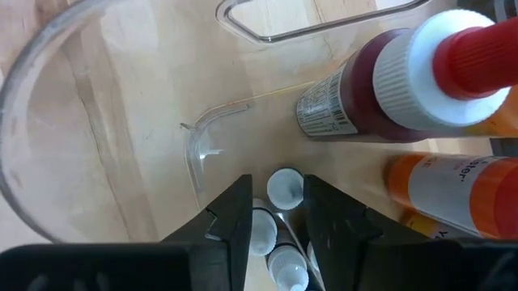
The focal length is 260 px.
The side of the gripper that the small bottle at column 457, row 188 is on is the right.
